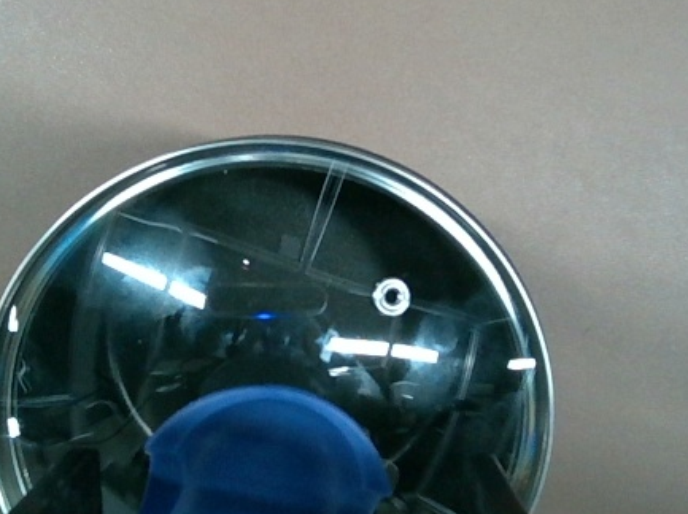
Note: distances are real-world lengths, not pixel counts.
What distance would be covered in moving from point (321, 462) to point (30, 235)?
17.9 cm

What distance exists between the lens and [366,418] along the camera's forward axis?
0.214 meters

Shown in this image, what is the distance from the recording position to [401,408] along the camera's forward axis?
0.694ft

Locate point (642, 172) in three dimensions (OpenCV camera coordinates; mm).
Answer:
(128, -37, 269)

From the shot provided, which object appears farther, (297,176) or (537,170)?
(537,170)

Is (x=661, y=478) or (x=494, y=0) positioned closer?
(x=494, y=0)

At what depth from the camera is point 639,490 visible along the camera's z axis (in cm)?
29.1

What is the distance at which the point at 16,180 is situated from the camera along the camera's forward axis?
0.252 meters

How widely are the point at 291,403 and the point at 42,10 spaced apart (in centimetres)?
20.1

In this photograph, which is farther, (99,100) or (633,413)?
(633,413)

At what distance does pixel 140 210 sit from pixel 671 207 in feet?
0.727

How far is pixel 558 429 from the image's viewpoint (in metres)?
0.284

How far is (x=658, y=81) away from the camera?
0.263 metres

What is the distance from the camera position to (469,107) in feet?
0.852

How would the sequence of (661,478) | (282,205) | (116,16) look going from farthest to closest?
(661,478), (116,16), (282,205)

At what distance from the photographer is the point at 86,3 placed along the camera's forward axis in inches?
9.59

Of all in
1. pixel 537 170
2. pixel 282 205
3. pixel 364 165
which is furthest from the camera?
pixel 537 170

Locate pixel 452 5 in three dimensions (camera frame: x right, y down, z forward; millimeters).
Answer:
(44, -103, 253)

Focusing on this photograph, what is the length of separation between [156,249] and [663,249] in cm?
21.5

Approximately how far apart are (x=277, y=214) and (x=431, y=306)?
0.198 ft

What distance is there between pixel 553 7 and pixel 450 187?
85 mm

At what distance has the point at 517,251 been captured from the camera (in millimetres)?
270

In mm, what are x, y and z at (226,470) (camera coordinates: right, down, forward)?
(-28, 50, 143)
